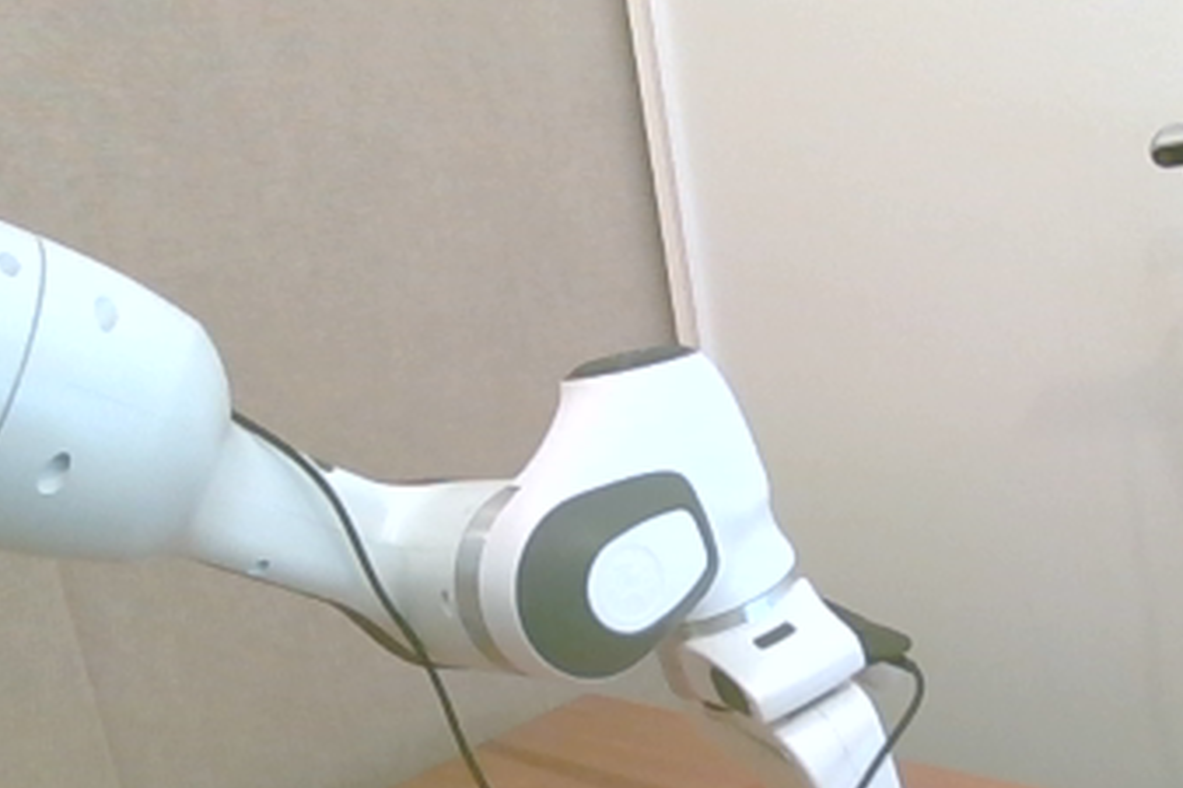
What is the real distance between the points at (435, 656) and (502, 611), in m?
0.091
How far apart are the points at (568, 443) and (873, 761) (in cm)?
21.1
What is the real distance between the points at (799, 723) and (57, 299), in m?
0.364
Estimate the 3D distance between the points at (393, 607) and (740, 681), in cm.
17.1
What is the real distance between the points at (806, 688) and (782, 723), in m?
0.022
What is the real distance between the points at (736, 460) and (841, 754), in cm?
15.1
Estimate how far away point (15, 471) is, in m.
0.446
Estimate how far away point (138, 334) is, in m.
0.469
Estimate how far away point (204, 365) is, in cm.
49.5
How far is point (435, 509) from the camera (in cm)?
66.8
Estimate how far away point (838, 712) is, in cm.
67.1
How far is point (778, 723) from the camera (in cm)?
67.0
